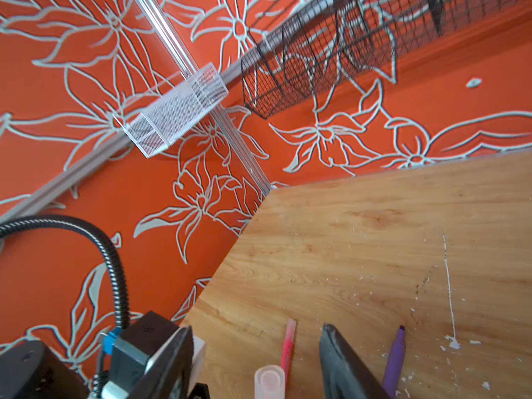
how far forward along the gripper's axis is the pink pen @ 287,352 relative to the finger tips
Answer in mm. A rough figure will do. 191 mm
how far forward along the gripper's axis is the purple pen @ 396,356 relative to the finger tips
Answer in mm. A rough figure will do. 134 mm
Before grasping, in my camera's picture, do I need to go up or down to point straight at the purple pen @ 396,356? Down
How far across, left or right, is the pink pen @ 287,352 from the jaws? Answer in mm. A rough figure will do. 47 mm to the right
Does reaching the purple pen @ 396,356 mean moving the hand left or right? Right
